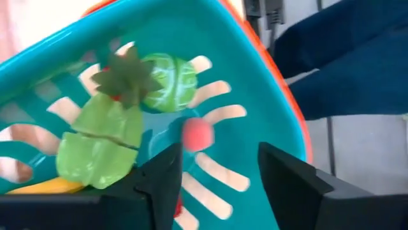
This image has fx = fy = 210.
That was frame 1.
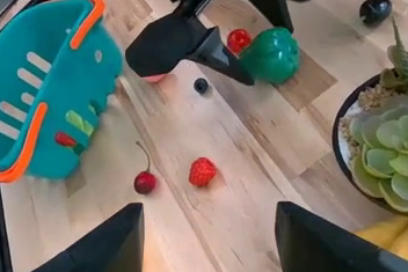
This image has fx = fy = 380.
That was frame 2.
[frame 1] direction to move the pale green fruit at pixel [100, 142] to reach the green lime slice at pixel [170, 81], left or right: right
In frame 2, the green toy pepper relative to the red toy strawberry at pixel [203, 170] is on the right.
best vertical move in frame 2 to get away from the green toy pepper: down
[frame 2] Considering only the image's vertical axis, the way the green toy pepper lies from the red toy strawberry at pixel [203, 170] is up.
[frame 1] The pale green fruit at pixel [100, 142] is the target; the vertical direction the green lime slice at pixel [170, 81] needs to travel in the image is down.
